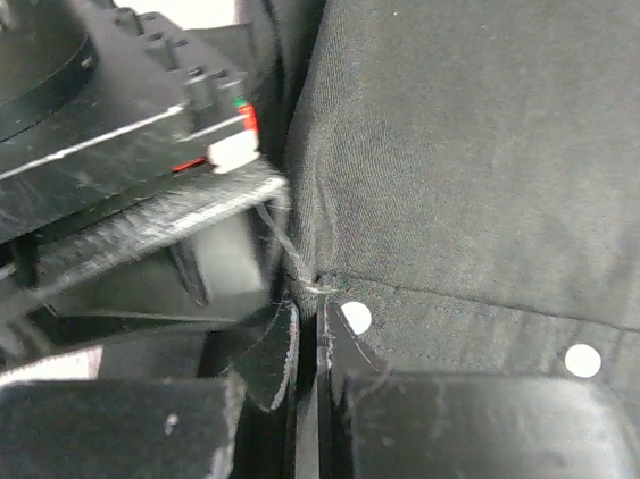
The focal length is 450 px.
The black shirt near (481, 146) and pixel (575, 173): distance? Give it in millimetres. Reply in plain English. ~50 mm
Could you estimate how far the black shirt near (481, 146) is from the camera? Give it in millimetres. Reply in plain English. 191 mm, roughly.
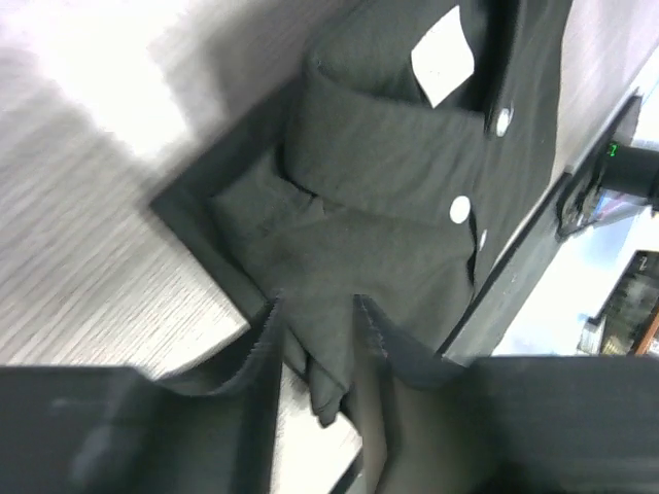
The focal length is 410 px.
Pixel (163, 109) and the black shirt near (391, 206): distance? Give it in millimetres. Reply in plain English. ~96 mm
Could you estimate how far pixel (163, 109) is from the camera? Give it in millimetres. Reply in plain English. 139 mm, roughly.
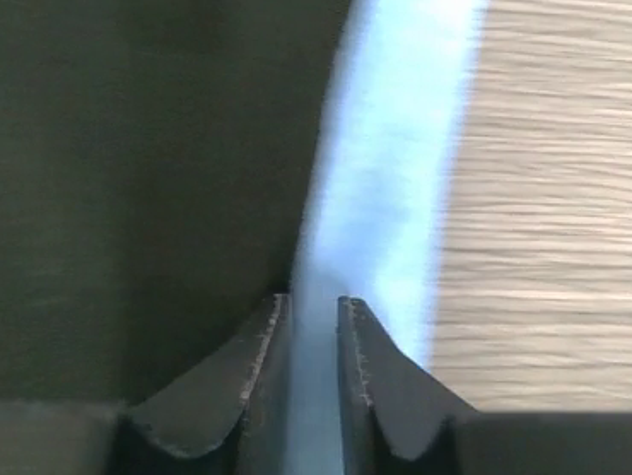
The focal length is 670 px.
Pixel (429, 45) and pixel (409, 315): distance? Give it in millimetres. Reply in plain English. ~66 mm
Could you estimate how far the light blue shirt near (410, 62) is from the camera? Give it in millimetres. Reply in plain English. 163 mm, roughly.
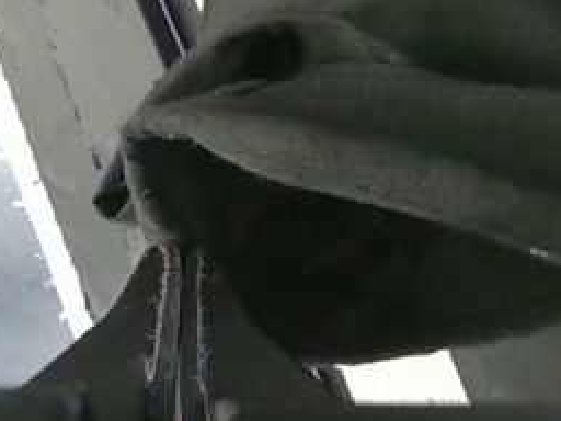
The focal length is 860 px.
Pixel (9, 16) and pixel (342, 141): distance? Give it in millimetres. Reply in plain English. ~306 mm
Could you estimate how far pixel (204, 163) is from the camera? Give it in millimetres. Reply in plain English. 158 mm, roughly.
